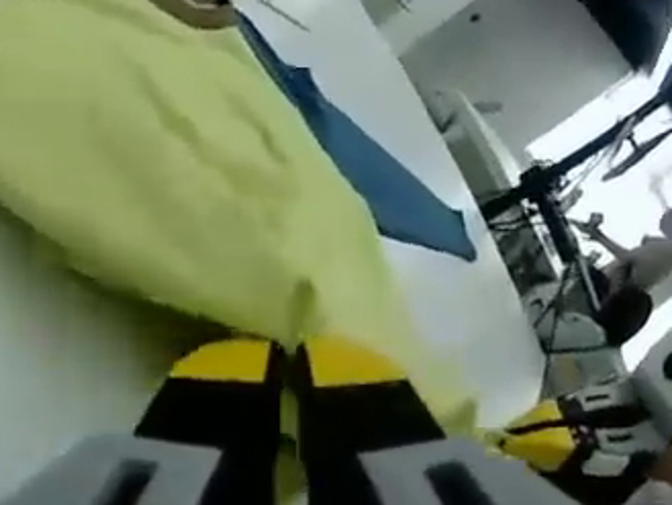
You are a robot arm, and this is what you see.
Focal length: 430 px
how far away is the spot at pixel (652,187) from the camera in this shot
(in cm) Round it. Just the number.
372
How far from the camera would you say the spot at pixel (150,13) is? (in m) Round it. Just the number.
0.21
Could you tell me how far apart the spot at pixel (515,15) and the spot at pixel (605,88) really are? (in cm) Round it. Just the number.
142
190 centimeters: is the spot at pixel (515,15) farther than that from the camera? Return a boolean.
True
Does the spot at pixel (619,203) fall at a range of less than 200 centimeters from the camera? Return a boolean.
False
